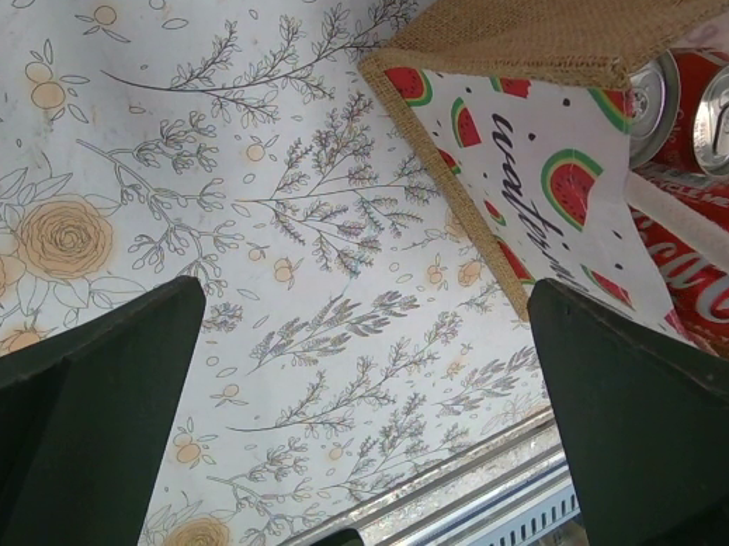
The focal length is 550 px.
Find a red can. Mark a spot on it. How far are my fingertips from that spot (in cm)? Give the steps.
Where the fingertips would meet: pixel (364, 285), depth ≈ 14.9 cm
Red can: pixel (721, 114), depth ≈ 24.8 cm
Forward = object depth - fingertip depth = 24.8 - 14.9 = 9.9 cm
Right of the fingertips ≈ 16.1 cm
Down from the fingertips ≈ -6.6 cm
Straight-line distance = √(forward² + right² + down²) = √(9.9² + 16.1² + (-6.6)²) = 20.0 cm
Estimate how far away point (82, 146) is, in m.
0.243
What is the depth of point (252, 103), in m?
0.271
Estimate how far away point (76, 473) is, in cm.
8.8
